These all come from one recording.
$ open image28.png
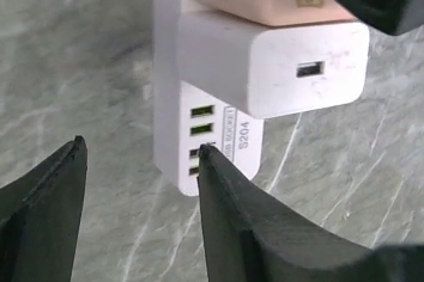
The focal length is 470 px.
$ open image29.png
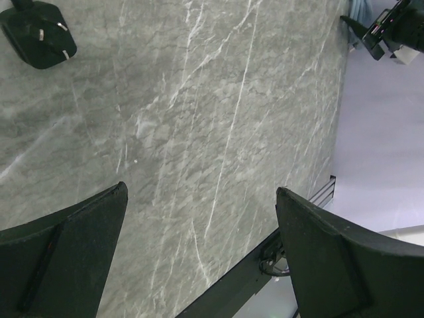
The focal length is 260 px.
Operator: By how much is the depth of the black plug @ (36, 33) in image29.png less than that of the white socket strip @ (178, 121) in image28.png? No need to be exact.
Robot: 6 cm
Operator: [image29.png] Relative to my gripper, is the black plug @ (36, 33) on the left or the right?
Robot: left
